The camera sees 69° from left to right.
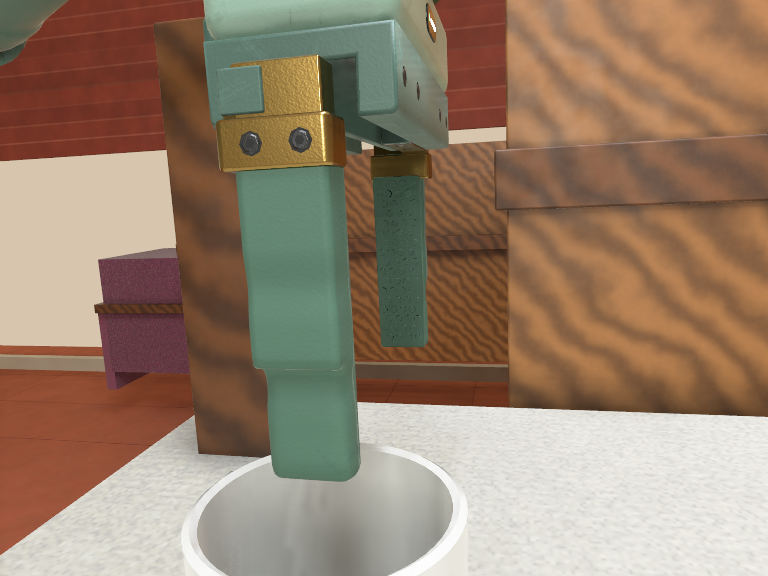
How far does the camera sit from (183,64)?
1.204 feet

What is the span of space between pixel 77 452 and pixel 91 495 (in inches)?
92.29

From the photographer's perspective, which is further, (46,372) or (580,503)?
(46,372)

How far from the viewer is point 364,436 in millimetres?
432

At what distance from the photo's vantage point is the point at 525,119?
46.0cm

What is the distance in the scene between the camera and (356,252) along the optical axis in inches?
80.36

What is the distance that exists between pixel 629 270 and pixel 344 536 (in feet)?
1.161

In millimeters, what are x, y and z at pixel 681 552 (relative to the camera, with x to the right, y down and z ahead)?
(148, 132, 281)

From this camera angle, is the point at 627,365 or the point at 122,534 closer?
the point at 122,534

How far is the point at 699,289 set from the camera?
0.454m

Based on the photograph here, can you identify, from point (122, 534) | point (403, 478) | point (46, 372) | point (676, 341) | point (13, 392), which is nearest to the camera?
point (403, 478)

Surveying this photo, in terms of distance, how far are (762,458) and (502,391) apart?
2.533 metres

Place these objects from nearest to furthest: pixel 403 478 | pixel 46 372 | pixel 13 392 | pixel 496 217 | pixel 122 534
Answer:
1. pixel 403 478
2. pixel 122 534
3. pixel 496 217
4. pixel 13 392
5. pixel 46 372

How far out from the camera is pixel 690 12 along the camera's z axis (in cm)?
42.3

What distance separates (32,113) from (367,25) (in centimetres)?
372.9

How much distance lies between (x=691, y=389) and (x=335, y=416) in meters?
0.435

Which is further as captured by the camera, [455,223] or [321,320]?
[455,223]

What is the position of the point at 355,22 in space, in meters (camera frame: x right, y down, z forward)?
(-0.006, -0.059, 0.126)

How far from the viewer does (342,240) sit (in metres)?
0.125

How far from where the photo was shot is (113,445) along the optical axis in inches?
94.93

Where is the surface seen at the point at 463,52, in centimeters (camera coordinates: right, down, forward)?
(37.1, -109.8, 262.4)

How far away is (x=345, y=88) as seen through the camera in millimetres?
161

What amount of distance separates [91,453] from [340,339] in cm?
261.6
